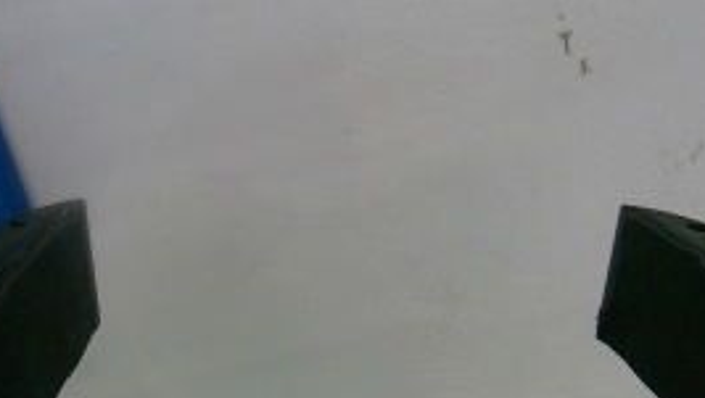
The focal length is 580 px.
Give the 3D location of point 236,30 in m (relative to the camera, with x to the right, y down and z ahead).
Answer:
(-0.038, -0.055, 0.181)

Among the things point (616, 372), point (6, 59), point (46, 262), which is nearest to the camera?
point (46, 262)

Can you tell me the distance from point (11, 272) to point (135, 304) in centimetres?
13.3

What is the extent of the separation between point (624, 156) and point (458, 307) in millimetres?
73

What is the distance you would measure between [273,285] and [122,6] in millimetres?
106

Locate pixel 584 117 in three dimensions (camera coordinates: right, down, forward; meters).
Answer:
(0.073, -0.026, 0.192)

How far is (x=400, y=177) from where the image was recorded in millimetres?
192

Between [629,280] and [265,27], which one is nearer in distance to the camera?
[629,280]

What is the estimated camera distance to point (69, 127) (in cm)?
18.4

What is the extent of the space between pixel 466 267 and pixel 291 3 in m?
0.10

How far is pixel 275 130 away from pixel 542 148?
8.7 centimetres

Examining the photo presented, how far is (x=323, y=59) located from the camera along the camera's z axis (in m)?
0.18

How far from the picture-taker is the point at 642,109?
0.19 metres

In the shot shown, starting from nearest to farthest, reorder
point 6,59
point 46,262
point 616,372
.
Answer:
point 46,262 < point 6,59 < point 616,372

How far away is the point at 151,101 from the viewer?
183 millimetres

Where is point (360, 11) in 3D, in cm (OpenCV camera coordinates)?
(0.2, -5.9, 18.2)

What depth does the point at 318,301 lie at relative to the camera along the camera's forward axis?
0.20 m

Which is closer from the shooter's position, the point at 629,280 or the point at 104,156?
the point at 629,280

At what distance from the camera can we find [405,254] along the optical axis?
197 mm

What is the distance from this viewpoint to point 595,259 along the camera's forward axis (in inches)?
7.91

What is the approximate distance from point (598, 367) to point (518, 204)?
6.5 cm

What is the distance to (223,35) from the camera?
0.18 m

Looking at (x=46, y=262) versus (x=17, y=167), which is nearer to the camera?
(x=46, y=262)
